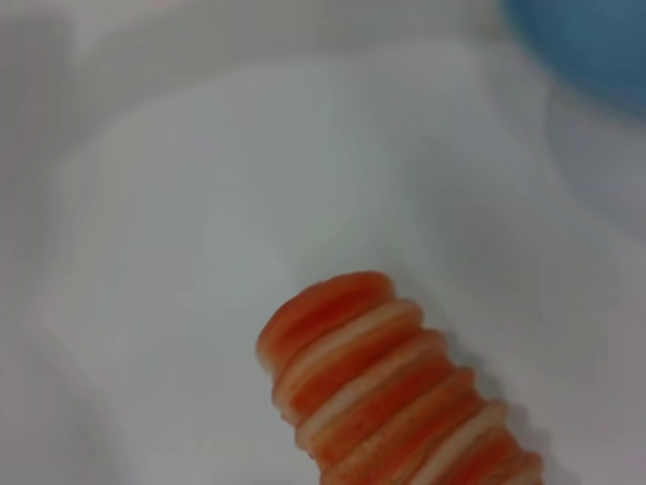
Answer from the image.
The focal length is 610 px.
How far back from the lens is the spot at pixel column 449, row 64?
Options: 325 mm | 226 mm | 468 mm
325 mm
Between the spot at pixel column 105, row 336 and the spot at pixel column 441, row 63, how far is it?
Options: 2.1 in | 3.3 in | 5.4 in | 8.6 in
8.6 in
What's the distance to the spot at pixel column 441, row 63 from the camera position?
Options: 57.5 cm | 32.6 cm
32.6 cm
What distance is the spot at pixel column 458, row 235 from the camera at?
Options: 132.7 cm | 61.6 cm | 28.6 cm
28.6 cm
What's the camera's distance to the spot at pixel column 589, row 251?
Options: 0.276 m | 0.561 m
0.276 m
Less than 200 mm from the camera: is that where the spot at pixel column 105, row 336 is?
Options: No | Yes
No
